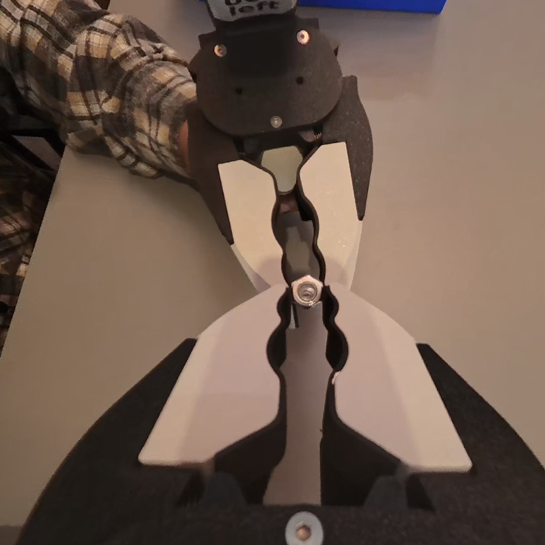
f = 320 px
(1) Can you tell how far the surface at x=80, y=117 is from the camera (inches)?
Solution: approximately 12.2 in
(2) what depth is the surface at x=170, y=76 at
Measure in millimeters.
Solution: approximately 267 mm
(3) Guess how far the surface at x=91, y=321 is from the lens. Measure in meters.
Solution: approximately 0.292 m
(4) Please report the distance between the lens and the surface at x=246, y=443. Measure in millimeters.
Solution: approximately 63 mm
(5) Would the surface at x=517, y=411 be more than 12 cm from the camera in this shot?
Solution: yes
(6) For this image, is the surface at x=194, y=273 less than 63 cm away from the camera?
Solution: yes
